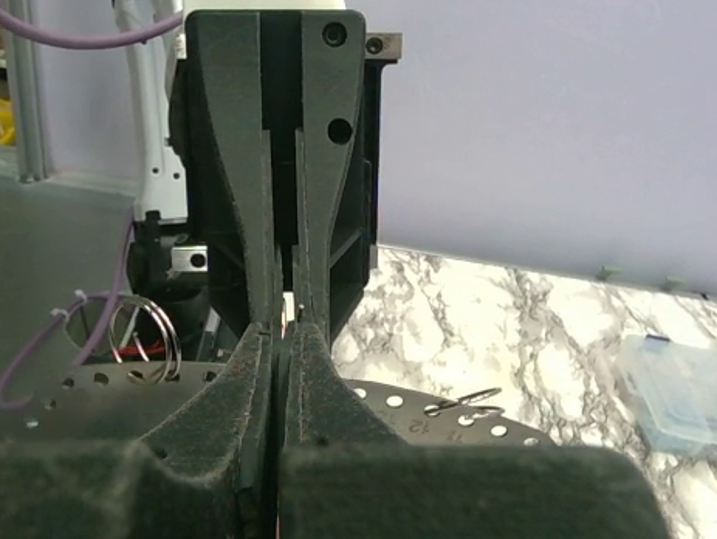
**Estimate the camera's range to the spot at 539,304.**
31.5 inches

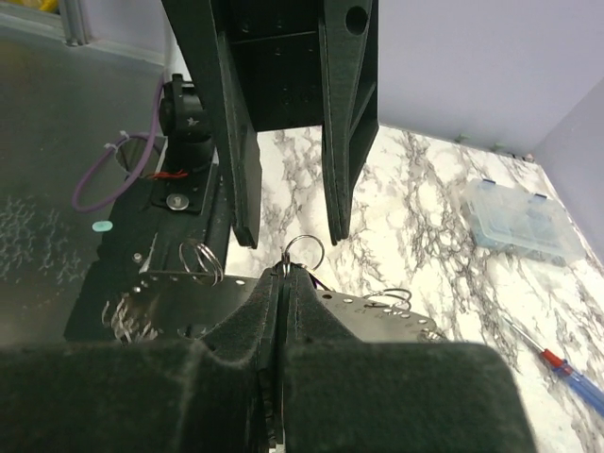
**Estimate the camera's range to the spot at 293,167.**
25.1 inches

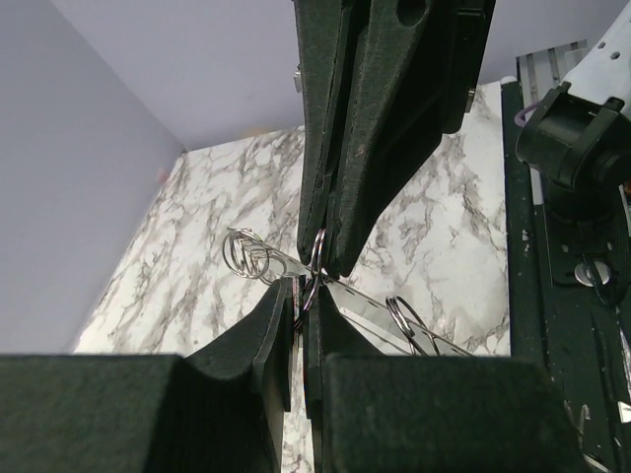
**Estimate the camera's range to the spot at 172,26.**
27.2 inches

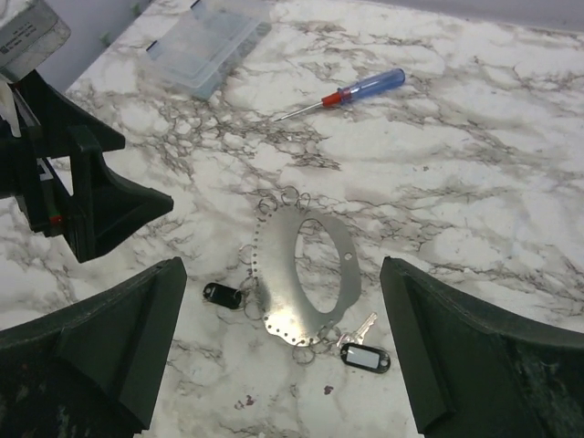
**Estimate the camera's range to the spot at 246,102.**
21.4 inches

